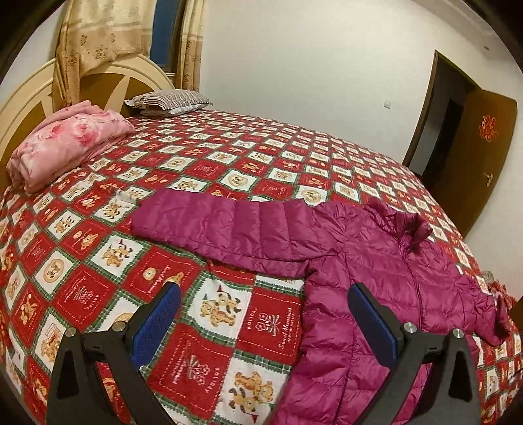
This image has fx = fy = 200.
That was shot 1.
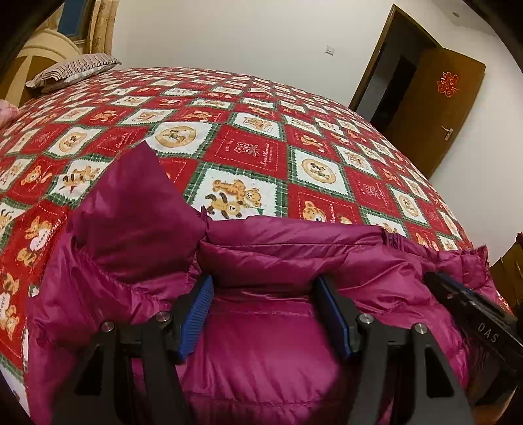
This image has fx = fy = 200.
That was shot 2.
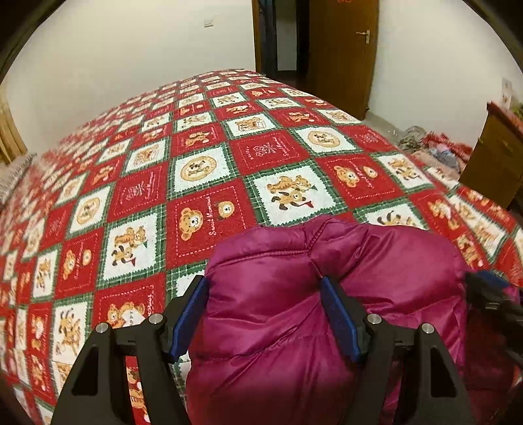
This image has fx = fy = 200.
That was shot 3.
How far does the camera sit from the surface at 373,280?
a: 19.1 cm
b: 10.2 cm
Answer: b
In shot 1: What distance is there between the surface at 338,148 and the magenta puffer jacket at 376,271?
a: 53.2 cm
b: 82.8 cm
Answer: b
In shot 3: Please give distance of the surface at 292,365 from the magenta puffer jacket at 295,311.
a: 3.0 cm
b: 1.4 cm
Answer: a
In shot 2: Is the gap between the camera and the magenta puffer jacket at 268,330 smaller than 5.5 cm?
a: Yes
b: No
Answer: b
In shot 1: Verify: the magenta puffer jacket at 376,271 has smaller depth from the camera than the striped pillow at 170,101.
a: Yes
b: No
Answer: a
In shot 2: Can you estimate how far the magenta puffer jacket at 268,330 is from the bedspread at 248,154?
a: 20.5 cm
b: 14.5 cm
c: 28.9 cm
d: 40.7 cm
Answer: a
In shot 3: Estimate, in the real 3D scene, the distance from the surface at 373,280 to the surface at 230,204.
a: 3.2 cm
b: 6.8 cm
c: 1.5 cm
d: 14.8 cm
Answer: d
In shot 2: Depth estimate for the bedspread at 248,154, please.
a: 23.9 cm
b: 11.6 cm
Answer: a
